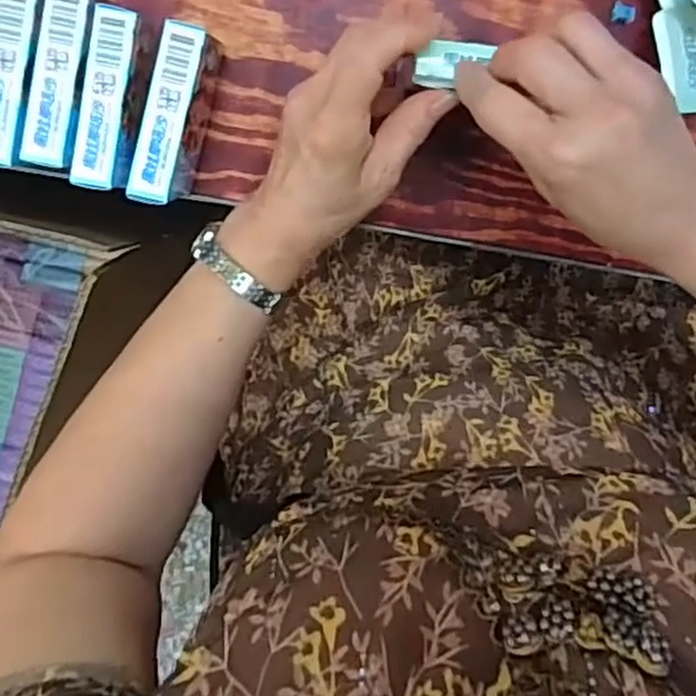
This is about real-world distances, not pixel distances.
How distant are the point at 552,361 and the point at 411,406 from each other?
99 mm

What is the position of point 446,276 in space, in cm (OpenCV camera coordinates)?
(7.0, -5.4, 49.8)

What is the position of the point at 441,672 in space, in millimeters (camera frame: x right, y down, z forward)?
(29, 91, 231)

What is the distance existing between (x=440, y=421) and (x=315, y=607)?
168mm

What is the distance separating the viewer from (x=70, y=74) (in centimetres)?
35.1

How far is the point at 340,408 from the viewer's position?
44.3 cm

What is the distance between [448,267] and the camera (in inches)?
19.73

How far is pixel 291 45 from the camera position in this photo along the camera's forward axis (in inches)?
16.13

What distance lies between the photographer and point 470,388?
414 millimetres

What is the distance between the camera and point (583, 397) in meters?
0.42

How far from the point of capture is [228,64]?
40.8 cm

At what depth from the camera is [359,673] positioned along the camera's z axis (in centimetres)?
23.0

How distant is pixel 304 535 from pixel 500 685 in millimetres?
83

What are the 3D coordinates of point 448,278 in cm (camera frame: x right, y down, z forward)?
(7.2, -5.3, 49.8)

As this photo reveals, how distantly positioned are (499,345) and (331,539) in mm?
219

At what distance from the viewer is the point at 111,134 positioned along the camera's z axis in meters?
0.36
